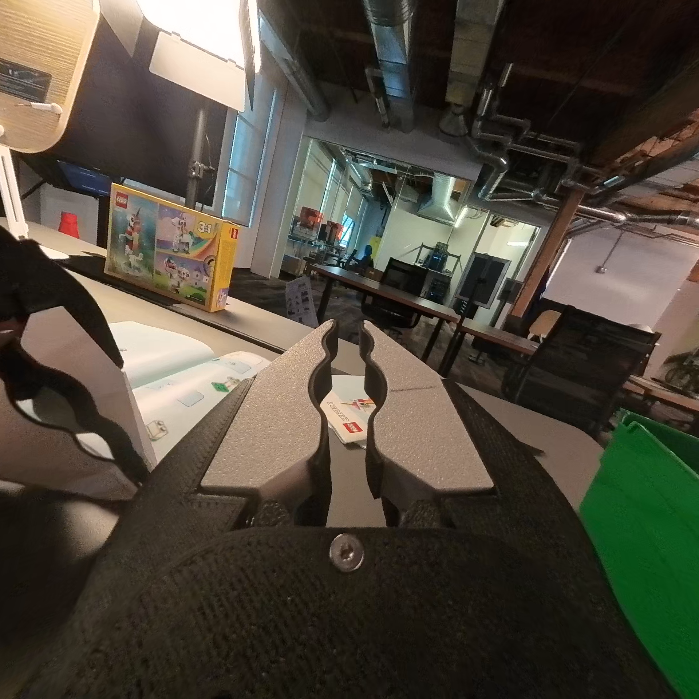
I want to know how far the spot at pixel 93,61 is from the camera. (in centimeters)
125.4 centimeters

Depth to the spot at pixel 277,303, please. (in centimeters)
388.4 centimeters

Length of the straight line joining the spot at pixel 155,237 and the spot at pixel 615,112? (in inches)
205.3 inches

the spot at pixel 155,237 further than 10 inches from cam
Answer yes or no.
Yes

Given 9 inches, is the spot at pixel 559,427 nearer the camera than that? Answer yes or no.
No

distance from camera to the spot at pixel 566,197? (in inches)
165.6 inches

